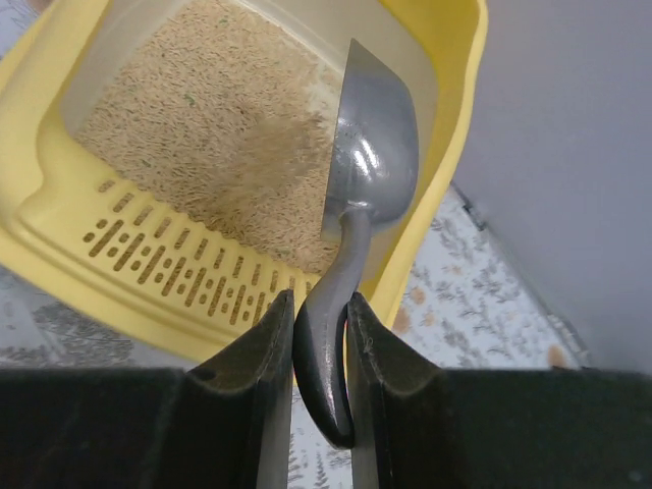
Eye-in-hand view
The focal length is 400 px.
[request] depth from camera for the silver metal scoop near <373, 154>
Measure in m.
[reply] The depth of the silver metal scoop near <373, 154> is 0.165 m.
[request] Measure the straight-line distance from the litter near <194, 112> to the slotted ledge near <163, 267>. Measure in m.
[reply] distance from the litter near <194, 112> to the slotted ledge near <163, 267> is roughly 0.162 m
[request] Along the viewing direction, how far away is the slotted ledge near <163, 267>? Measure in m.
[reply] The slotted ledge near <163, 267> has a depth from the camera of 0.215 m.
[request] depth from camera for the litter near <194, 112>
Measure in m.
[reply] In camera coordinates, the litter near <194, 112> has a depth of 0.322 m.
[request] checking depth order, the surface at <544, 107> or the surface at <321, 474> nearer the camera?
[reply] Of the surface at <321, 474> and the surface at <544, 107>, the one nearer the lens is the surface at <321, 474>.
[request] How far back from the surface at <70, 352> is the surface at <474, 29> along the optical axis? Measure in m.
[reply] Measured from the camera, the surface at <474, 29> sits behind the surface at <70, 352> by 0.057 m.
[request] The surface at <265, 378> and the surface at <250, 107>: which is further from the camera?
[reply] Of the surface at <265, 378> and the surface at <250, 107>, the camera is farther from the surface at <250, 107>.
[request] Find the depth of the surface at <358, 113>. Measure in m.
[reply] Looking through the camera, the surface at <358, 113> is about 0.165 m away.
